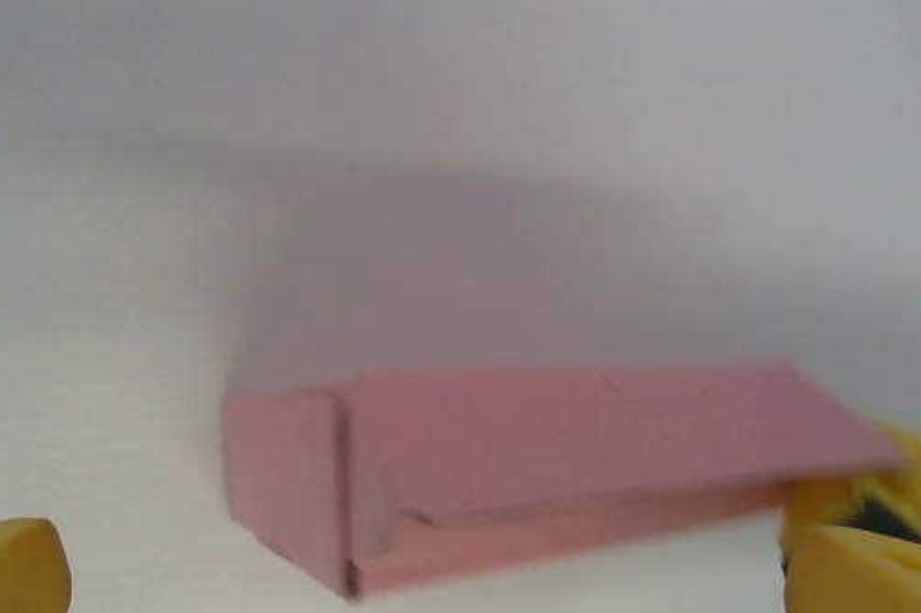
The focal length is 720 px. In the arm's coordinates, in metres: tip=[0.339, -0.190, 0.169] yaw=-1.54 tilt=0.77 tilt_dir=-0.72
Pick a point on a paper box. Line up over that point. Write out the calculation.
Paper box: pixel (386, 481)
Where the gripper would land: (169, 438)
Gap right in the image ≈ 0.012 m
Gap up in the image ≈ 0.003 m
Image right, in the arm's axes = (cos(yaw), sin(yaw)) = (cos(-1.54), sin(-1.54)) = (0.031, -1.000)
Image up, in the arm's axes = (-sin(yaw), cos(yaw)) = (1.000, 0.031)
Move = gap right × image right + gap up × image up = 0.012 × (0.031, -1.000) + 0.003 × (1.000, 0.031) = (0.003, -0.012) m
Target = tip + move = (0.339, -0.190) + (0.003, -0.012) = (0.342, -0.202) m
Distance to move = √(0.003² + (-0.012)²) = 0.012 m
Lined up to begin with (within 0.02 m)? 0.012 < 0.02, so yes
